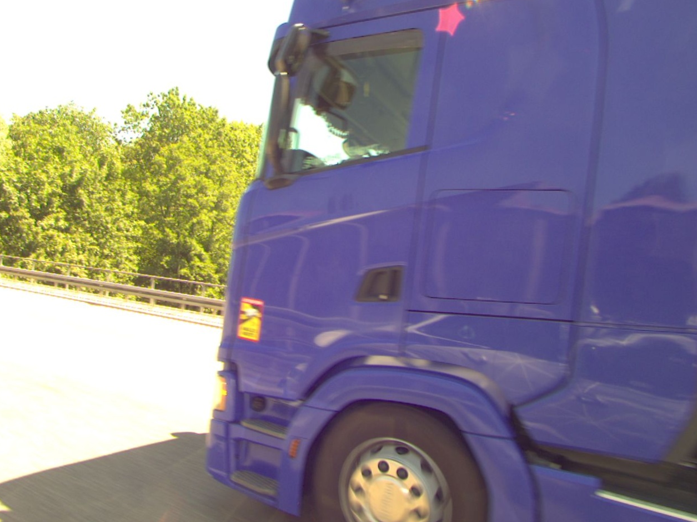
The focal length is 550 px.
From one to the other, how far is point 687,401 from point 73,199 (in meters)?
33.2

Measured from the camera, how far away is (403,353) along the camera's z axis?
2881mm

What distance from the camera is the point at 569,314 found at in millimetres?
2540

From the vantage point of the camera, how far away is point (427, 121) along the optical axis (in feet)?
9.44

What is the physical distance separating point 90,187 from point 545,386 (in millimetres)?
33767

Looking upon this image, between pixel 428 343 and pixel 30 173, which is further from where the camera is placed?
pixel 30 173

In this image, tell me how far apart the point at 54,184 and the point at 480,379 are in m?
31.5

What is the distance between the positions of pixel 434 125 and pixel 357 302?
0.97 m

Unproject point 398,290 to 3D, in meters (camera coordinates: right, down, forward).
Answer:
(0.26, 0.16, 2.94)

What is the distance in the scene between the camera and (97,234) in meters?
30.6

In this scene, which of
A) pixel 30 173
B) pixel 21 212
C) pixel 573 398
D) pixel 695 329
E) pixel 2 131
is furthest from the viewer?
pixel 2 131

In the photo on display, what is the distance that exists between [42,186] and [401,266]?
1205 inches

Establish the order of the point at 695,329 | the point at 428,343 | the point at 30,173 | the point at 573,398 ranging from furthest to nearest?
the point at 30,173, the point at 428,343, the point at 573,398, the point at 695,329

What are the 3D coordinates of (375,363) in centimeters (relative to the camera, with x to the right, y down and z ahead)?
(14, 52, 293)

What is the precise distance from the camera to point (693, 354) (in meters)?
2.34

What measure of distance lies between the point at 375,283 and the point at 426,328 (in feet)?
1.23

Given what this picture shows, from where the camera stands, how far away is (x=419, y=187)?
9.67 ft

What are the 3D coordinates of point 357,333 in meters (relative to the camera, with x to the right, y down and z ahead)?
(0.04, 0.39, 3.03)

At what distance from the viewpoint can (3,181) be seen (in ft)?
89.6

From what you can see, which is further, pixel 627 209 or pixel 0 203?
pixel 0 203

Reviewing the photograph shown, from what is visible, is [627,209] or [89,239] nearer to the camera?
[627,209]

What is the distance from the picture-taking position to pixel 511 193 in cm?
270

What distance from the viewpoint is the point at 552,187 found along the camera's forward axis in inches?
103
